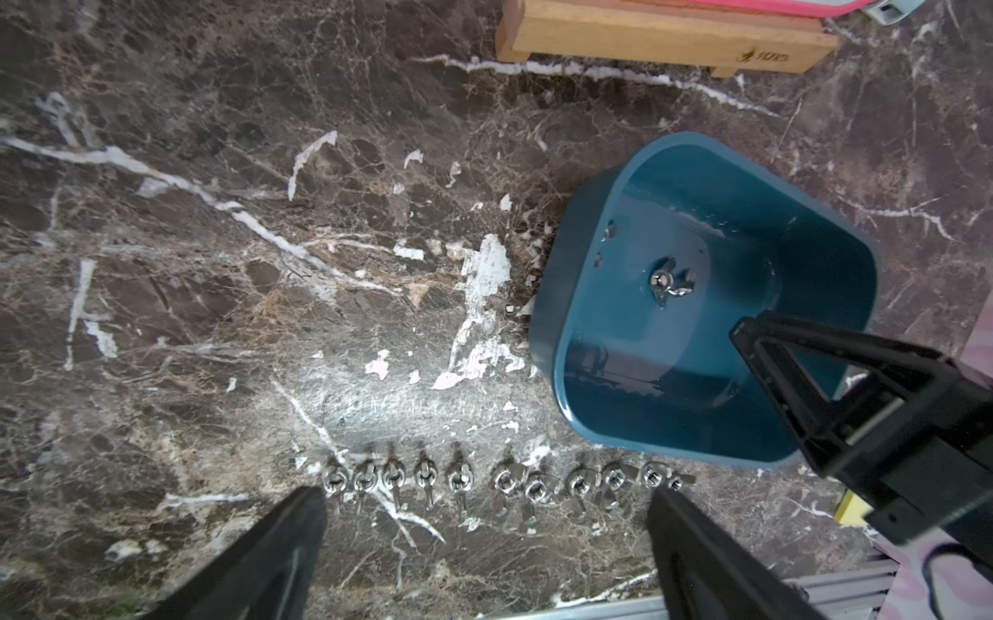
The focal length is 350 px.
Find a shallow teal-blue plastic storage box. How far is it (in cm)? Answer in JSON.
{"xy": [643, 367], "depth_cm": 27.9}
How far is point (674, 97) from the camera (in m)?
0.240
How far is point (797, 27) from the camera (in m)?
0.189
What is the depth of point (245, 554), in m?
0.070
